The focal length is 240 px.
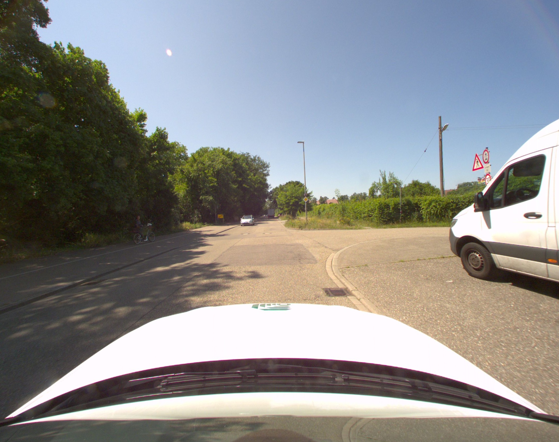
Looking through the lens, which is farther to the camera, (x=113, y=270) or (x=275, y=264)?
(x=113, y=270)

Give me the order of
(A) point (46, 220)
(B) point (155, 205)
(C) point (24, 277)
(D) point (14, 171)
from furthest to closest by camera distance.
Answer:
(B) point (155, 205) → (A) point (46, 220) → (D) point (14, 171) → (C) point (24, 277)

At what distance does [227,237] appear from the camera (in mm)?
17542

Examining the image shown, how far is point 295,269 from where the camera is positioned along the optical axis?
21.6 ft

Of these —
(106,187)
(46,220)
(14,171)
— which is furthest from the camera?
(106,187)

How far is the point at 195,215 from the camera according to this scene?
3763 cm

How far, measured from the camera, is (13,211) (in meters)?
9.16

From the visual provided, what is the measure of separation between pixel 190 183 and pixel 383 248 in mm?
33064

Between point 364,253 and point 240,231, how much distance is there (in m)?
17.3

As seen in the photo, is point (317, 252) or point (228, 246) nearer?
point (317, 252)

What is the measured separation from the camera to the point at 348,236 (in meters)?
13.2

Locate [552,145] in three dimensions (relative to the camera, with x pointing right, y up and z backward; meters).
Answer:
(3.75, 1.03, -3.46)

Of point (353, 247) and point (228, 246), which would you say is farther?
point (228, 246)

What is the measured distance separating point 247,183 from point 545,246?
56478 mm

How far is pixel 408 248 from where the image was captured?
27.1 feet

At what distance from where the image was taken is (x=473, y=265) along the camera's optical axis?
4953 millimetres

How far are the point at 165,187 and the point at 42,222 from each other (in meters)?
11.0

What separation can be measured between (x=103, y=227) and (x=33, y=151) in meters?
7.38

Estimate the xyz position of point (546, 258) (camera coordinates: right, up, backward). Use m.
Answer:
(3.77, -0.52, -3.62)

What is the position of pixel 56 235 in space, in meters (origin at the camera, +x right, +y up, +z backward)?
(-11.73, -0.78, -12.04)

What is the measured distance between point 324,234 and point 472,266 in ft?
35.8

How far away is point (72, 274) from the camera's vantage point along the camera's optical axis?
708cm

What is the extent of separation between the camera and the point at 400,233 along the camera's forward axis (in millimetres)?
13317
